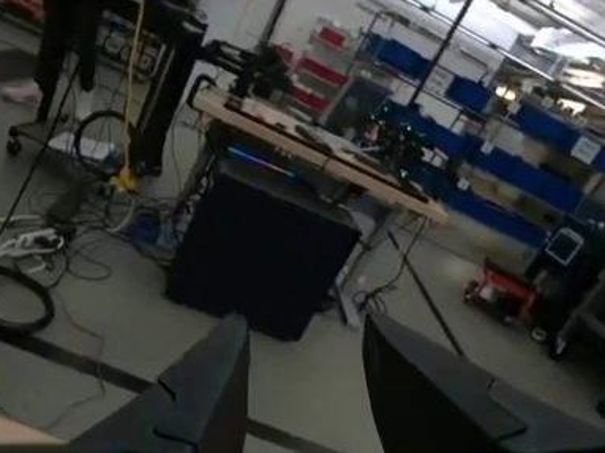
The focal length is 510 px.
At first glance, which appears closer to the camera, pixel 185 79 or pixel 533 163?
pixel 185 79

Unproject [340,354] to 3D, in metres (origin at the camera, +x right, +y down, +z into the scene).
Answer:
(0.169, 0.583, 2.325)

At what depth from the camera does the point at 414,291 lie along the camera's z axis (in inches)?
141.29

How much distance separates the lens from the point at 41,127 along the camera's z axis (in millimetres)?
2556

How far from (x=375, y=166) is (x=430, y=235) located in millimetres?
2797

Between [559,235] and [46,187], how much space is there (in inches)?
135.57

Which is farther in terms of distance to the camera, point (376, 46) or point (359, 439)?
point (376, 46)

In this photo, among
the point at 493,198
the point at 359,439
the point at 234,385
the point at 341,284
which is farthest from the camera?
the point at 493,198

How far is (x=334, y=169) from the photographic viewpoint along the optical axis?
7.338 ft

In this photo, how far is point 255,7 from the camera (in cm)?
395.5

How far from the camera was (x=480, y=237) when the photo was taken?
5140 mm

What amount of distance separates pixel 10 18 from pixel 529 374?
4.903m

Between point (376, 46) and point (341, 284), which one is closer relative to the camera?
point (341, 284)

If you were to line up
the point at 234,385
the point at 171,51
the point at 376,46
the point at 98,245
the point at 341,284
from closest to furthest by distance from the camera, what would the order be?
the point at 234,385 < the point at 98,245 < the point at 171,51 < the point at 341,284 < the point at 376,46

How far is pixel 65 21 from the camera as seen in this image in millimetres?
2338

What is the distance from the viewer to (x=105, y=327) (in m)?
1.672

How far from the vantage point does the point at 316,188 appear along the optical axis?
2343 mm

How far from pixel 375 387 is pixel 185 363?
0.126 feet

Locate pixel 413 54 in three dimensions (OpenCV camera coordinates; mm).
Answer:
(872, -1370, 4221)

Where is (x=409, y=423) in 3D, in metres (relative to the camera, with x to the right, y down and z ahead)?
(0.017, 0.032, 0.082)

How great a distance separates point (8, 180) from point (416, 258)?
10.234 ft

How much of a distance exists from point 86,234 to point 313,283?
998 millimetres

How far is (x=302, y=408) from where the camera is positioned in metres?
1.825
